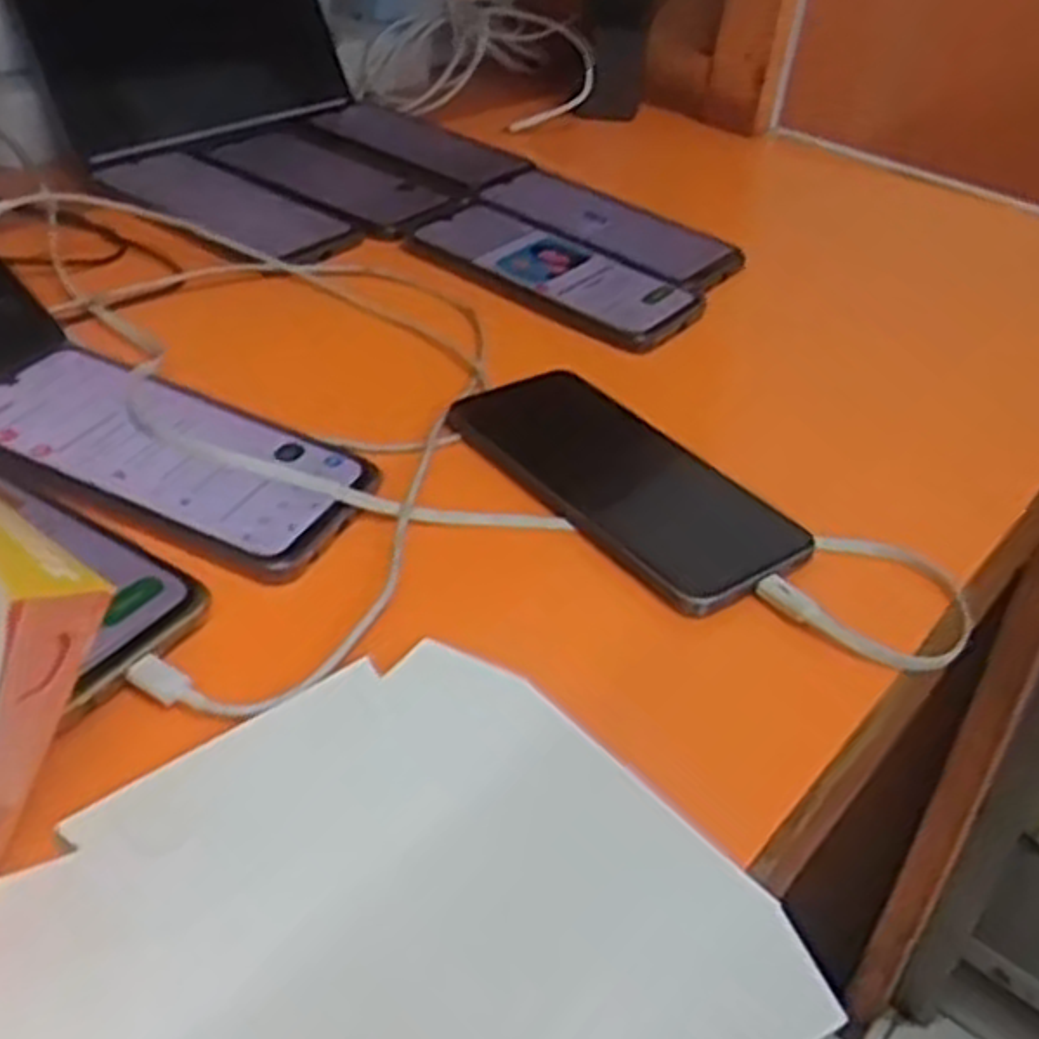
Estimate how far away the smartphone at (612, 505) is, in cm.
51.6
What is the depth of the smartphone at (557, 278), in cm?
69.6
